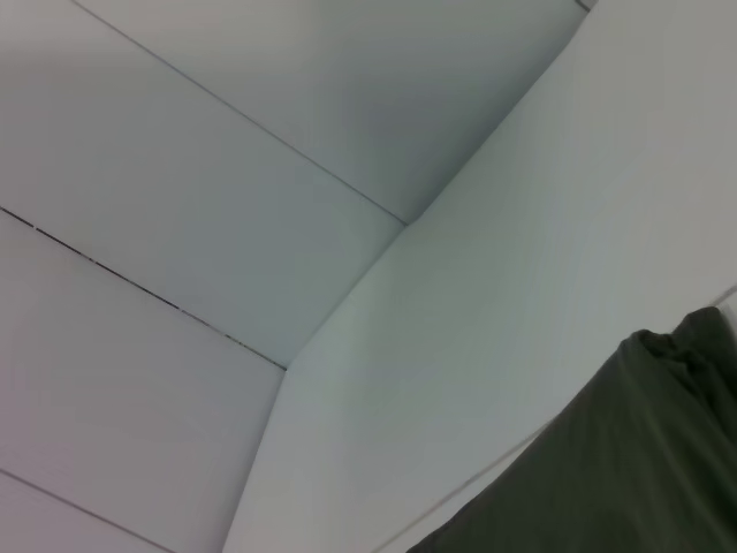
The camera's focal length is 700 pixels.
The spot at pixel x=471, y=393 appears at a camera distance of 22.9 in.
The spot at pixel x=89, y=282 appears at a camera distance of 43.9 in.
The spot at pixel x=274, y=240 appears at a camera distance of 42.9 in.
